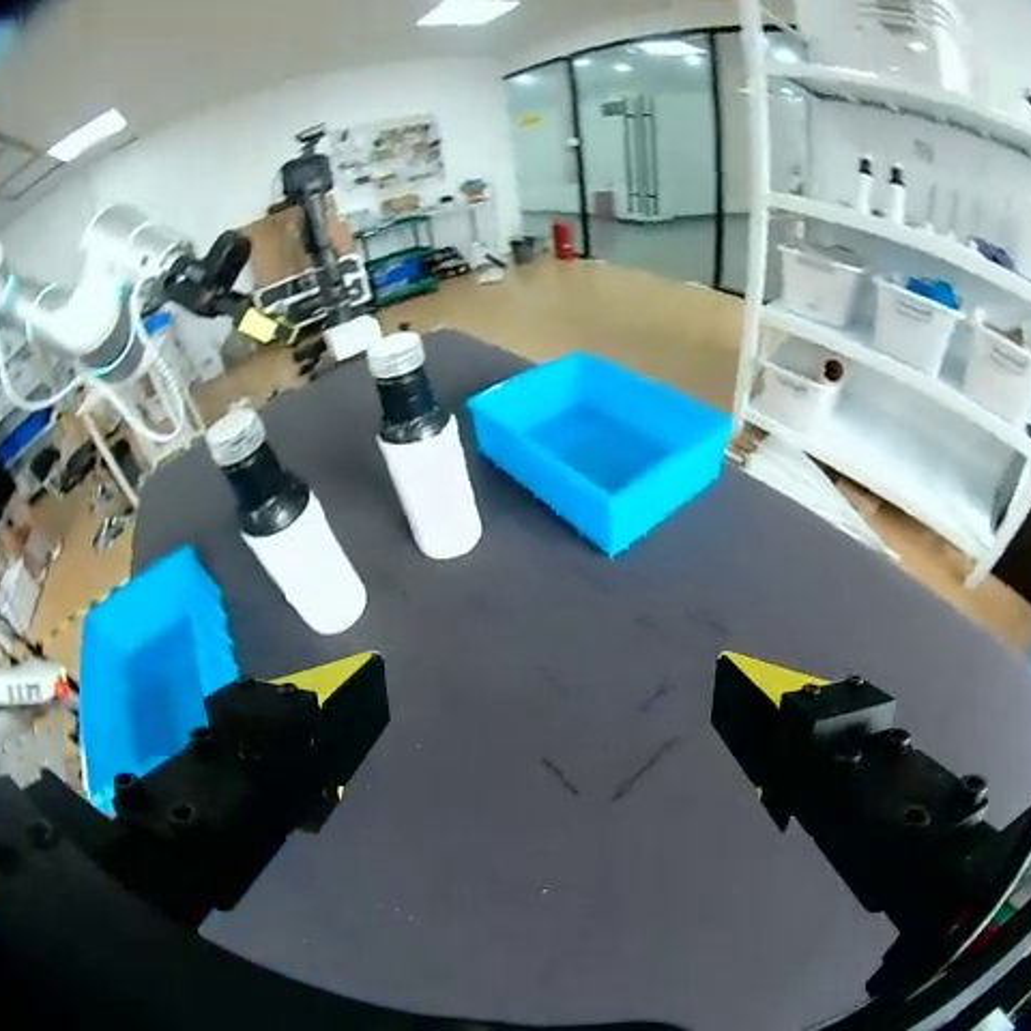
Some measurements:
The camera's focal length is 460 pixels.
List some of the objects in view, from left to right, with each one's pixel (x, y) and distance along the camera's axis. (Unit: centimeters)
white bottle: [284, 525]; 26.3 cm
white bottle: [424, 454]; 32.7 cm
red fire extinguisher: [563, 239]; 405.2 cm
blue plastic bin: [608, 447]; 50.5 cm
white storage basket: [800, 402]; 142.8 cm
white storage basket: [821, 286]; 117.4 cm
white bottle: [864, 190]; 88.2 cm
white metal shelf: [870, 454]; 138.5 cm
white bottle: [896, 202]; 82.7 cm
white storage basket: [909, 327]; 95.6 cm

